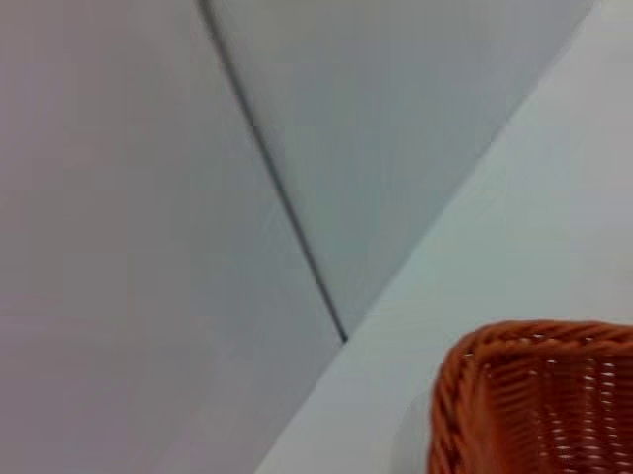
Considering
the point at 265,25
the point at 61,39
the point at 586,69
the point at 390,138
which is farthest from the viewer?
the point at 586,69

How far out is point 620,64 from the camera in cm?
52.5

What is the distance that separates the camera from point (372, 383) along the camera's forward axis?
0.39m

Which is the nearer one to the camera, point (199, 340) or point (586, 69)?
point (199, 340)

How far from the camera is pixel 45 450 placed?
246 millimetres

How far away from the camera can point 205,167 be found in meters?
0.27

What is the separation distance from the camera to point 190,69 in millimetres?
251

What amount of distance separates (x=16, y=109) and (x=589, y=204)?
377 mm

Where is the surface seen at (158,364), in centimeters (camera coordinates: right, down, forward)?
(-7.1, 5.9, 28.4)

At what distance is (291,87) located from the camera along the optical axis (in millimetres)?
301

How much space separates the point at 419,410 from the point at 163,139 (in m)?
0.23

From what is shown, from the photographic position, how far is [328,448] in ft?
1.20

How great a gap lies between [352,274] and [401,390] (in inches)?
3.17

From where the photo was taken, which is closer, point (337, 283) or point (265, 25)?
point (265, 25)

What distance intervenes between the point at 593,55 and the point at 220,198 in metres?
0.42

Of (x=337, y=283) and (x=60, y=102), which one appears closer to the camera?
(x=60, y=102)

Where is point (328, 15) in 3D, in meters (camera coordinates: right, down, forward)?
(0.010, -0.114, 0.306)

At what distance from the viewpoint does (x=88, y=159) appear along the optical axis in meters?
0.23

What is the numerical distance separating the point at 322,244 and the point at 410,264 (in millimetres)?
105

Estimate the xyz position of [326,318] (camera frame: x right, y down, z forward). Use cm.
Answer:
(1.1, 5.1, 39.0)

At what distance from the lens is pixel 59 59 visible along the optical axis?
0.674 feet

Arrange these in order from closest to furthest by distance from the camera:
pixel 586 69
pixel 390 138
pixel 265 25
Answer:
1. pixel 265 25
2. pixel 390 138
3. pixel 586 69

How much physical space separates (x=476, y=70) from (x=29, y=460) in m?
0.38
